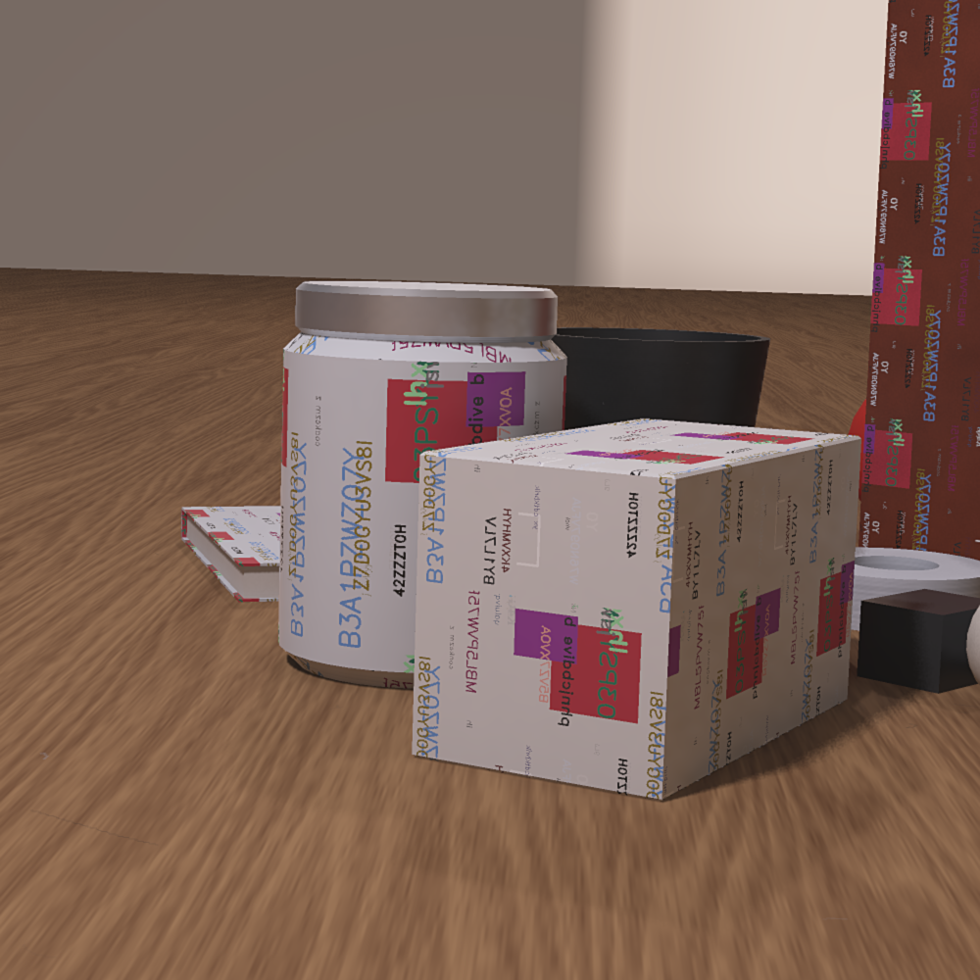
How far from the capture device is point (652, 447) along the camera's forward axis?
1.727 ft

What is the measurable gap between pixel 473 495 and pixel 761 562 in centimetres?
8.0

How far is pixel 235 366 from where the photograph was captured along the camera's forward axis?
1891 mm

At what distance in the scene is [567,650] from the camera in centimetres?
48.4

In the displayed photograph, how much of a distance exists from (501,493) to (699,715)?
72 mm

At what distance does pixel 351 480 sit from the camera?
1.890ft

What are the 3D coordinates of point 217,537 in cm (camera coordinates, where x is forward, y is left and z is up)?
(76.6, 10.4, -1.8)

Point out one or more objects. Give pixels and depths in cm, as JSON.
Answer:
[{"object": "jar", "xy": [370, 436], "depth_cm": 57.2}, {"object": "box", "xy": [631, 599], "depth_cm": 47.4}]

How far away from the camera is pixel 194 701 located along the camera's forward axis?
1.843ft

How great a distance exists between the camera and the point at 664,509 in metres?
0.468

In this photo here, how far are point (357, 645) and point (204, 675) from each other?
0.049 metres

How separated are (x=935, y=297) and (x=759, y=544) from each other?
337 mm

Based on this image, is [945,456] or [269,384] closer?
[945,456]

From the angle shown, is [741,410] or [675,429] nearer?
[675,429]

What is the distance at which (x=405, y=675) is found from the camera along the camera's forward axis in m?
0.580

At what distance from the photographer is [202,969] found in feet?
1.181

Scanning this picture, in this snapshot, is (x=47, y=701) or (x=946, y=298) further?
(x=946, y=298)

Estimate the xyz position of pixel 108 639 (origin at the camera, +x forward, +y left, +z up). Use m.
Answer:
(0.641, 0.121, -0.047)
